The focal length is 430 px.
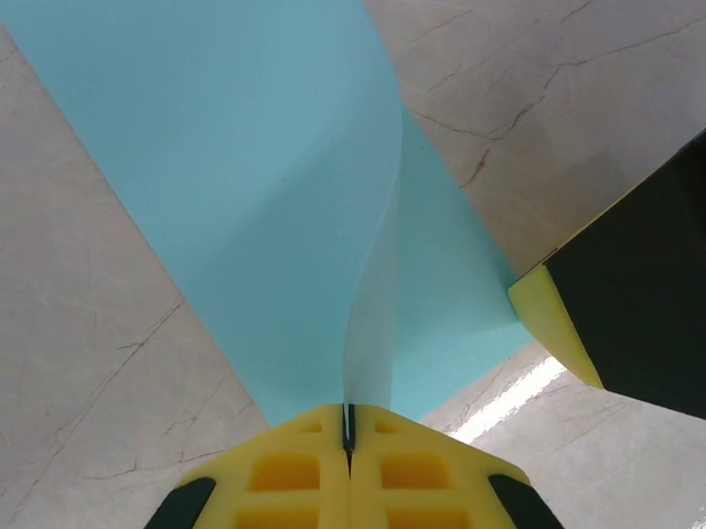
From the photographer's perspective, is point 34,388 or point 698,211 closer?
point 698,211

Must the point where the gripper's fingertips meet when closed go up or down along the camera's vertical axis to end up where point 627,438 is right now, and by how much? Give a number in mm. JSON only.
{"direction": "down", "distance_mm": 24}

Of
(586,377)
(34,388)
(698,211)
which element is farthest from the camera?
(34,388)

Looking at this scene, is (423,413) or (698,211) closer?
(698,211)

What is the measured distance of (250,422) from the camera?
140mm

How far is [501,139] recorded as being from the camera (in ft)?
0.482

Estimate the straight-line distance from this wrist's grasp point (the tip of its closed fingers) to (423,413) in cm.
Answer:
5.7

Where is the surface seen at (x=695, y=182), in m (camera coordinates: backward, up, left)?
(-0.078, 0.015, -0.063)

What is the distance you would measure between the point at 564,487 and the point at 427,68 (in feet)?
0.489

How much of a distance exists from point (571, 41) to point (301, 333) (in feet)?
0.450

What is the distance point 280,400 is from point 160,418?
0.127 feet

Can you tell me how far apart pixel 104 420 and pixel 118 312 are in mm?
35

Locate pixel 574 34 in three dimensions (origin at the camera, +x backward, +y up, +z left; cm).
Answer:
(-14.9, 8.1, -7.9)

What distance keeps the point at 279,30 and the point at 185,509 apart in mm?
141

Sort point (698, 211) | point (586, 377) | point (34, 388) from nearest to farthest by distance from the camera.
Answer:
point (698, 211), point (586, 377), point (34, 388)

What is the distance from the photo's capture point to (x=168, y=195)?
0.140 meters

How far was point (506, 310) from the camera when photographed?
0.477 ft

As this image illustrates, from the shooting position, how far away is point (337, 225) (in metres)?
0.143

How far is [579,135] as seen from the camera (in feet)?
0.487

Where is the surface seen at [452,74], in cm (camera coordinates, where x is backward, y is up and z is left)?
(-14.7, 6.5, -3.6)

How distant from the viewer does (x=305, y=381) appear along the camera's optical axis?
0.462 ft

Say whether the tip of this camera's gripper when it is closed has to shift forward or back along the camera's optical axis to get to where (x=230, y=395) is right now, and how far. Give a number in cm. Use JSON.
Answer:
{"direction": "forward", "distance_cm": 4.7}

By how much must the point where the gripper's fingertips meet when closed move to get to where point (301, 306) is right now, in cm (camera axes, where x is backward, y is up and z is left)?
(-4.9, 2.2, 1.5)

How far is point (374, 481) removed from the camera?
0.061m

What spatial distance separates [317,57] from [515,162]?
7.6 centimetres

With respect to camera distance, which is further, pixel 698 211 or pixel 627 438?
pixel 627 438

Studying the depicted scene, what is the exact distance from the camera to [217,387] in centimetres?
13.9
